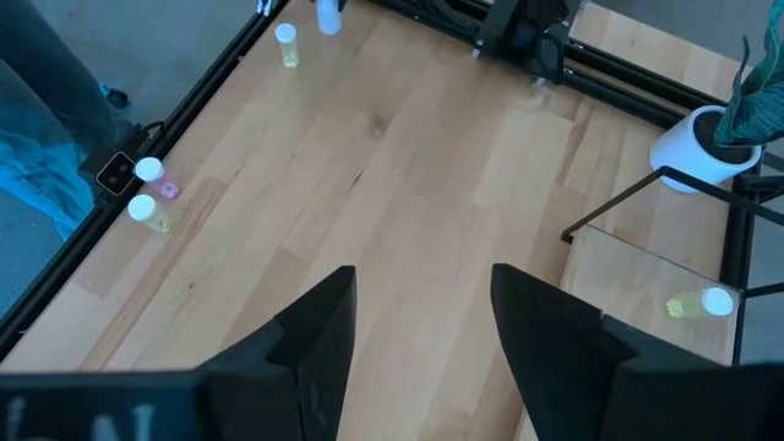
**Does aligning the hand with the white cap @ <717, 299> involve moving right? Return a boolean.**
true

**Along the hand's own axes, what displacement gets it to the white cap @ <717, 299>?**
right by 0.311 m, then down by 0.157 m, then forward by 0.237 m

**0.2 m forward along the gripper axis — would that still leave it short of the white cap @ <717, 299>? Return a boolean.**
true

